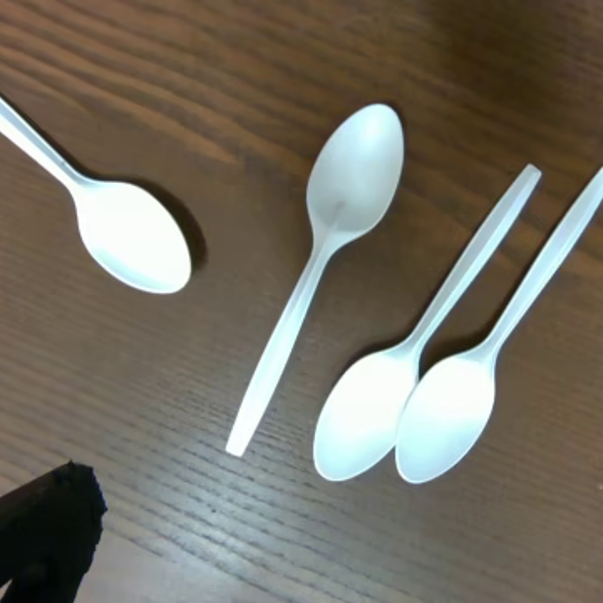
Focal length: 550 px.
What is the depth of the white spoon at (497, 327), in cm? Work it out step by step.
Actual size ≈ 14.1 cm
Edge pixels: (406, 480), (566, 212)
Apparent size = √((566 - 406)² + (480 - 212)²) = 312 px
Distance from the camera = focal length · actual size / apparent size = 550 · 14.1 / 312 = 24.9 cm
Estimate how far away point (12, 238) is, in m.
0.25
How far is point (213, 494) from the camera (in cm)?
24.7
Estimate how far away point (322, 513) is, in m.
0.25
